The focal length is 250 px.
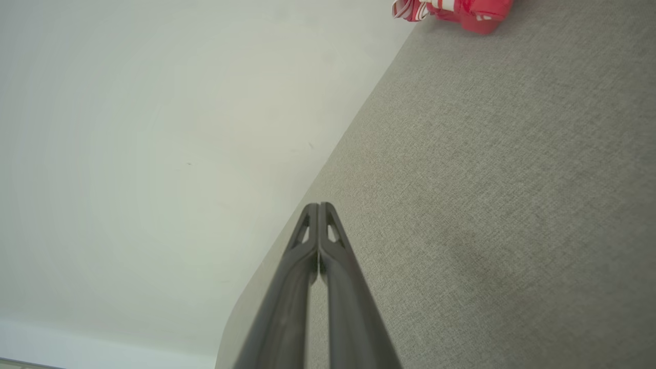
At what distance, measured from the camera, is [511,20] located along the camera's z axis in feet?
0.707

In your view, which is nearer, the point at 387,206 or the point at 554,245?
the point at 554,245

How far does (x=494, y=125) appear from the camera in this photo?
0.622 feet

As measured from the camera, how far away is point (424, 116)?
270mm

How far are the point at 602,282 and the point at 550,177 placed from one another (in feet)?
0.203

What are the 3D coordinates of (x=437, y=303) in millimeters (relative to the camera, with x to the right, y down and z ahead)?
(75, 69, 172)

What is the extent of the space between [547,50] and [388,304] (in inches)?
8.81

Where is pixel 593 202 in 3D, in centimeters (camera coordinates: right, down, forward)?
(13.4, -0.1, 12.2)

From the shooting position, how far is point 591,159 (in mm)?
129

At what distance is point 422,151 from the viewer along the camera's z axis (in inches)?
9.83

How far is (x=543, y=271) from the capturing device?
0.129 m

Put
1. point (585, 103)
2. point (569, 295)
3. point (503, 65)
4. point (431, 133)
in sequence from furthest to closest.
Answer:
point (431, 133) > point (503, 65) > point (585, 103) > point (569, 295)

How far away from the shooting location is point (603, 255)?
111mm

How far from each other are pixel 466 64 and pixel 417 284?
0.217 m

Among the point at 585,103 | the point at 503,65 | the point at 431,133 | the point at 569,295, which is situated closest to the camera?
the point at 569,295

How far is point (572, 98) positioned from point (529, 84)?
0.036 meters

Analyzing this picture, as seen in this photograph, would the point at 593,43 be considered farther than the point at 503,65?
No

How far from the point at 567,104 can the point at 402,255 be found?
15.1 cm

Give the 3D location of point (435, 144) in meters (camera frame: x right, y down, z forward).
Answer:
(0.102, -0.056, 0.238)

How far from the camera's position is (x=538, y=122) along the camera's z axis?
0.527ft

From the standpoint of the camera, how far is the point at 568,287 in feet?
0.386

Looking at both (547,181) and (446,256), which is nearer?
(547,181)

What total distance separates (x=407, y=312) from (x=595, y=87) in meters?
0.186
